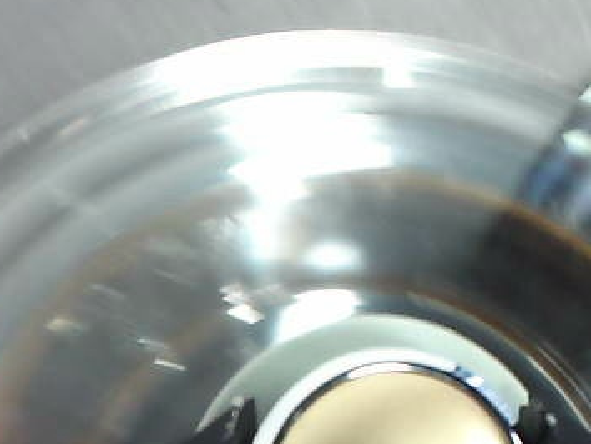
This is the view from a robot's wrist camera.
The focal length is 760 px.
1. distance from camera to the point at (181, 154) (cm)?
19.2 cm
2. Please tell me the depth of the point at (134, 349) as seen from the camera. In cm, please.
19.4 cm
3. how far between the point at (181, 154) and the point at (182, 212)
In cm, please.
1.4 cm
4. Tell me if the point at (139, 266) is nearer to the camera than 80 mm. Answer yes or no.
no
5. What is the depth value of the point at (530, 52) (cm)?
41.3 cm
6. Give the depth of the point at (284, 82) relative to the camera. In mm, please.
192 mm
